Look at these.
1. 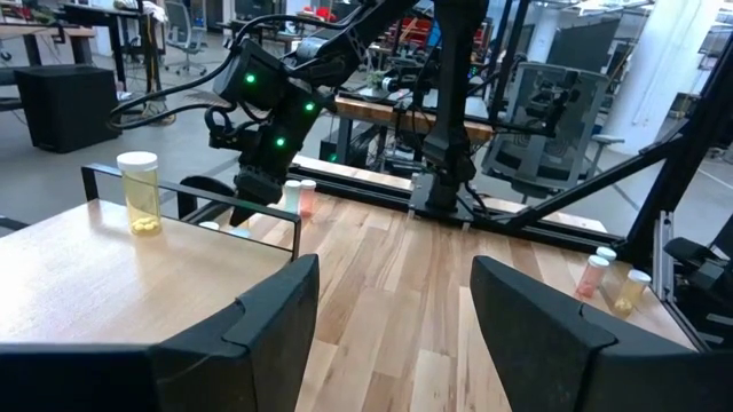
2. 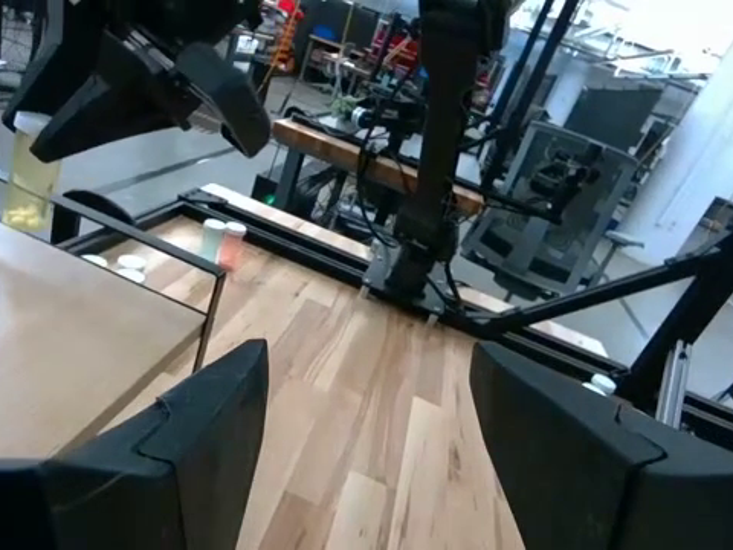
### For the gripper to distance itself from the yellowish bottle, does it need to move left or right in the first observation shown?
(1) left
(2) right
2

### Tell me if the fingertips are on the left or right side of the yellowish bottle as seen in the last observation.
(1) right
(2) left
1

